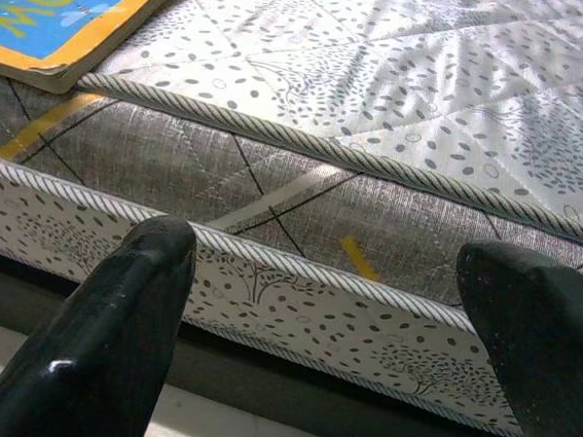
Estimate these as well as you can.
greater camera distance (point [301, 44], point [252, 244]) = point [301, 44]
depth separation point [7, 121] to point [266, 421] (cm) = 25.6
distance between point [348, 263] and point [388, 5] (cm) = 25.6
